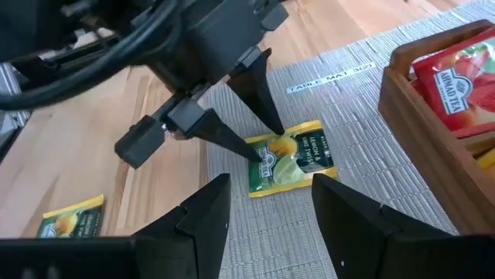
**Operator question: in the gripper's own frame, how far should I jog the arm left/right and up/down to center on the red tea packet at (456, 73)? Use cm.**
Right by 12.9 centimeters; up by 3.8 centimeters

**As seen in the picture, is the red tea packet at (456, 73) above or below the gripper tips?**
Above

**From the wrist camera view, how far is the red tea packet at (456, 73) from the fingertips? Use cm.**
Roughly 15.7 centimeters

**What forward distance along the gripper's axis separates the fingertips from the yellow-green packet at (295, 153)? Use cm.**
Roughly 11.3 centimeters

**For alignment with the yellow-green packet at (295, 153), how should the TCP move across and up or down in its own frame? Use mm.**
Right by 28 millimeters; down by 37 millimeters

